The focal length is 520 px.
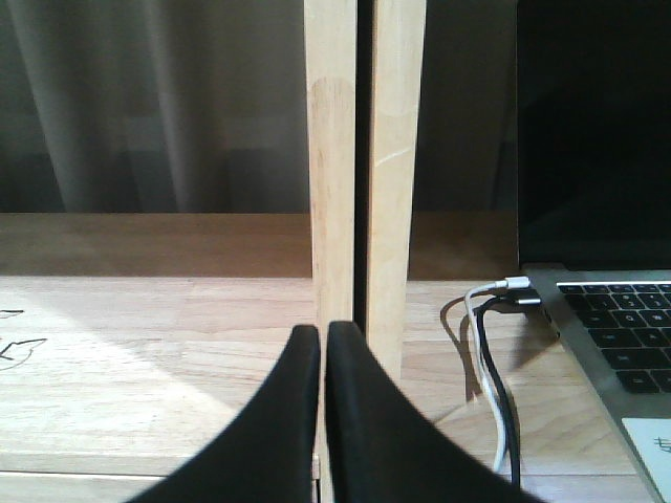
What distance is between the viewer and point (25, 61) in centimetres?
54.0

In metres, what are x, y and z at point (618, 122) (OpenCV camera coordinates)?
(0.230, -0.086, 0.410)

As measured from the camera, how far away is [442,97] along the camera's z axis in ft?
1.861

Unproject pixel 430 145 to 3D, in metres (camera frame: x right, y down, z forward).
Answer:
(0.120, -0.098, 0.590)

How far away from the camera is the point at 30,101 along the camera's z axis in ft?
1.932

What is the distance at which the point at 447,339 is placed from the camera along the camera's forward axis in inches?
14.38

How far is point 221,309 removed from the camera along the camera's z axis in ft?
1.299

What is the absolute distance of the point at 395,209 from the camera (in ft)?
0.710

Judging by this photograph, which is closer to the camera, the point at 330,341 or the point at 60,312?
the point at 330,341

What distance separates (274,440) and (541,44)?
1.356ft

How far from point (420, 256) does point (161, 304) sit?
0.224 metres

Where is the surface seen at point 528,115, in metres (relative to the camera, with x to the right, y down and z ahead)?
(0.162, -0.091, 0.413)

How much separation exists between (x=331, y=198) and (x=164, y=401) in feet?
0.611

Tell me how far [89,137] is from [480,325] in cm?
48.3

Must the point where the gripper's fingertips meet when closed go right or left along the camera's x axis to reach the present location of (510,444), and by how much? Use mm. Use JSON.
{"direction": "right", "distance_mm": 100}

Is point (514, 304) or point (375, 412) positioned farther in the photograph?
point (514, 304)

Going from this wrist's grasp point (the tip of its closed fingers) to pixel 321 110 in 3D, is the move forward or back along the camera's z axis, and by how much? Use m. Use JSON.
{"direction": "forward", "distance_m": 0.072}

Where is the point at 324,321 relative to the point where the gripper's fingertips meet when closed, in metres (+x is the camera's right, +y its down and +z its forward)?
(0.000, 0.012, 0.118)

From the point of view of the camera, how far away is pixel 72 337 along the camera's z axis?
1.213 ft

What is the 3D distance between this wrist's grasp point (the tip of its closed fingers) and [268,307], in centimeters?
28.2

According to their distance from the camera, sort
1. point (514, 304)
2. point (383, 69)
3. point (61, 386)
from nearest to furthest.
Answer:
point (383, 69), point (61, 386), point (514, 304)

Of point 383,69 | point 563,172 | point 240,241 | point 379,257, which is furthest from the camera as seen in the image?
point 240,241

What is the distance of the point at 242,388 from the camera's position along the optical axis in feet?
1.065

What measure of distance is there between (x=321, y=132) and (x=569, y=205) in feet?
0.975

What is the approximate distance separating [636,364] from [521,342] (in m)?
0.068

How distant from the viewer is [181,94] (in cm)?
57.5
